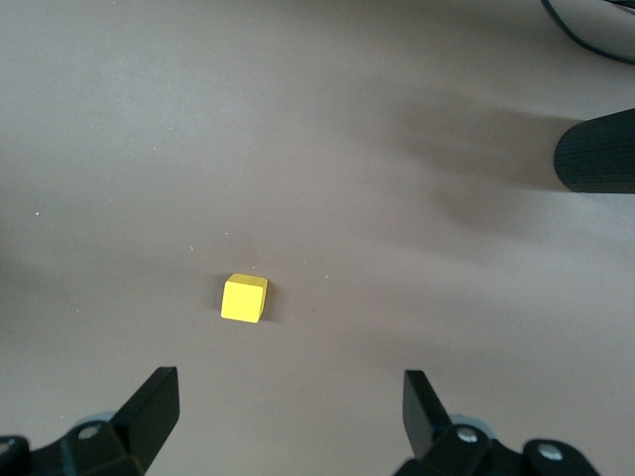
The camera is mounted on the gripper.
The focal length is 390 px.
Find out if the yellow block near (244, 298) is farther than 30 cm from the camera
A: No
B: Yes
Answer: B: Yes
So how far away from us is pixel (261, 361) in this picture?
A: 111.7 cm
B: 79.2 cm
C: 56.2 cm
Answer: C: 56.2 cm
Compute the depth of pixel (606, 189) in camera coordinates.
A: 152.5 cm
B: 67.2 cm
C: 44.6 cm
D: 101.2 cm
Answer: C: 44.6 cm
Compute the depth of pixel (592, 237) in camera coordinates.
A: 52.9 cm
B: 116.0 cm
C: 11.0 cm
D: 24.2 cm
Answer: A: 52.9 cm
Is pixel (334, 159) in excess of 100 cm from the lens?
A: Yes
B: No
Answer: B: No
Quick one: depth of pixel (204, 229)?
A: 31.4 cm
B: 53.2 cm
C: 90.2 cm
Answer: B: 53.2 cm
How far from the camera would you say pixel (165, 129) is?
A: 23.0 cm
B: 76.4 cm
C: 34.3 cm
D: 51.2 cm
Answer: D: 51.2 cm
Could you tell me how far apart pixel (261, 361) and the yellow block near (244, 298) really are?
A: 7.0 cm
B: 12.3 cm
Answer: B: 12.3 cm
